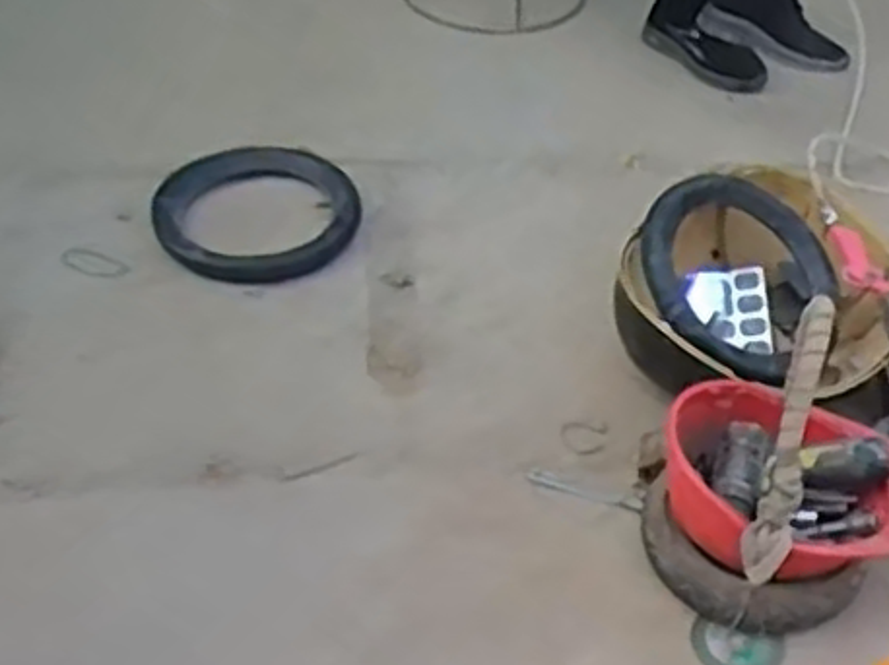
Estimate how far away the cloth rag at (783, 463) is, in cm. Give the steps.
Endpoints: (831, 297), (754, 585)
True span ~ 27.5 cm
Apparent span = sqrt((831 - 754)**2 + (585 - 297)**2) = 298 px
Focal length ~ 1180 px
Distance = focal length * true span / apparent span = 1180 * 27.5 / 298 = 108.9 cm
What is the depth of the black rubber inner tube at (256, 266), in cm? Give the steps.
Endpoints: (151, 215), (361, 215)
True span ~ 29.5 cm
Apparent span = 361 - 151 = 210 px
Distance = focal length * true span / apparent span = 1180 * 29.5 / 210 = 165.8 cm
